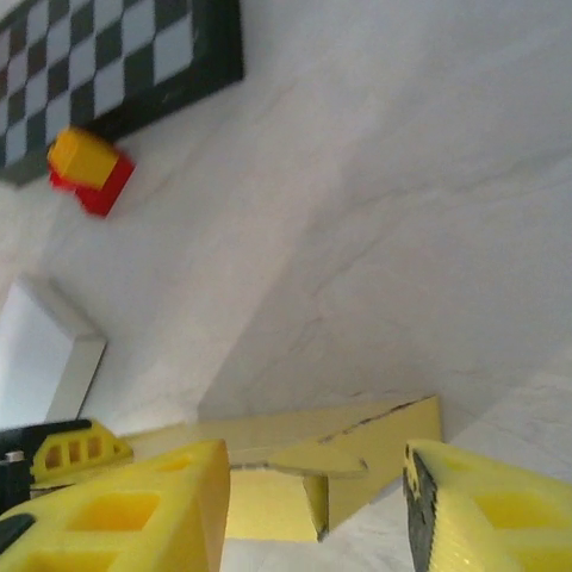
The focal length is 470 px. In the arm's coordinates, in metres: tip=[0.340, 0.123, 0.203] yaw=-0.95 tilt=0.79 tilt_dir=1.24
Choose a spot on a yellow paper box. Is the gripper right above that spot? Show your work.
Yellow paper box: pixel (306, 467)
Where the gripper would land: (490, 397)
Offset right in the picture ≈ -0.029 m
Offset up in the picture ≈ -0.011 m
Picture right, in the arm's axes = (cos(yaw), sin(yaw)) = (cos(-0.95), sin(-0.95)) = (0.582, -0.813)
Picture up, in the arm's axes = (-sin(yaw), cos(yaw)) = (0.813, 0.582)
Move = offset right × picture right + offset up × picture up = -0.029 × (0.582, -0.813) + (-0.011) × (0.813, 0.582) = (-0.026, 0.017) m
Goal = tip + move = (0.340, 0.123) + (-0.026, 0.017) = (0.314, 0.140) m
Length of the move = √((-0.026)² + 0.017²) = 0.031 m
Lined up (within 0.02 m)? 0.031 ≥ 0.02, so no
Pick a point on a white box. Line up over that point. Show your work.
White box: pixel (47, 348)
Where the gripper would land: (490, 397)
Offset right in the picture ≈ -0.389 m
Offset up in the picture ≈ 0.034 m
Picture right, in the arm's axes = (cos(yaw), sin(yaw)) = (cos(-0.95), sin(-0.95)) = (0.582, -0.813)
Picture up, in the arm's axes = (-sin(yaw), cos(yaw)) = (0.813, 0.582)
Move = offset right × picture right + offset up × picture up = -0.389 × (0.582, -0.813) + 0.034 × (0.813, 0.582) = (-0.199, 0.336) m
Goal = tip + move = (0.340, 0.123) + (-0.199, 0.336) = (0.141, 0.459) m
Length of the move = √((-0.199)² + 0.336²) = 0.391 m
Lined up to begin with (within 0.02 m)? 0.391 ≥ 0.02, so no
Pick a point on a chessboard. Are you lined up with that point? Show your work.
Chessboard: pixel (100, 66)
Where the gripper would land: (490, 397)
Offset right in the picture ≈ -0.299 m
Offset up in the picture ≈ 0.279 m
Picture right, in the arm's axes = (cos(yaw), sin(yaw)) = (cos(-0.95), sin(-0.95)) = (0.582, -0.813)
Picture up, in the arm's axes = (-sin(yaw), cos(yaw)) = (0.813, 0.582)
Move = offset right × picture right + offset up × picture up = -0.299 × (0.582, -0.813) + 0.279 × (0.813, 0.582) = (0.053, 0.405) m
Goal = tip + move = (0.340, 0.123) + (0.053, 0.405) = (0.393, 0.528) m
Length of the move = √(0.053² + 0.405²) = 0.408 m
Lined up (within 0.02 m)? 0.408 ≥ 0.02, so no
